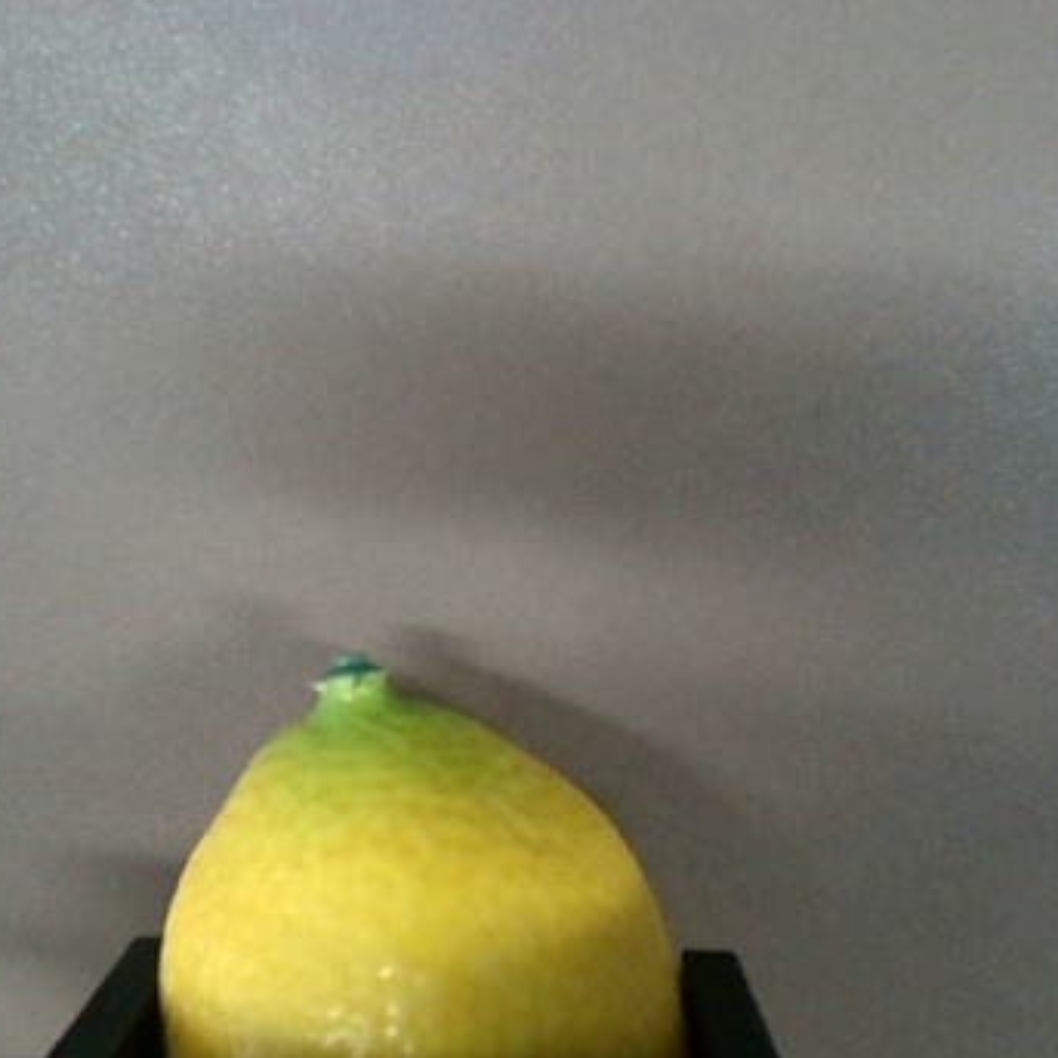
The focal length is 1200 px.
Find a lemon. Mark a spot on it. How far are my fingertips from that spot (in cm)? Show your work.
Where the fingertips would meet: at (434, 1032), depth ≈ 16.4 cm
Lemon: at (421, 976), depth ≈ 11.7 cm
Forward = object depth - fingertip depth = 11.7 - 16.4 = -4.7 cm
Right of the fingertips ≈ 0.2 cm
Down from the fingertips ≈ -2.4 cm
Total distance = √(forward² + right² + down²) = √((-4.7)² + 0.2² + (-2.4)²) = 5.3 cm
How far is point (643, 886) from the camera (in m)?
0.142
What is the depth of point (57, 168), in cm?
14.6
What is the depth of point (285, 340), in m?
0.151
